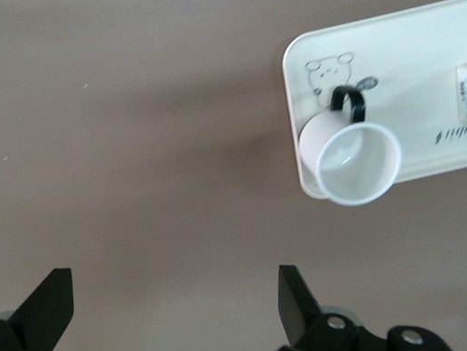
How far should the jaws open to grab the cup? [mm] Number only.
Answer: 117
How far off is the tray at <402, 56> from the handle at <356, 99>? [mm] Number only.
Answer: 115
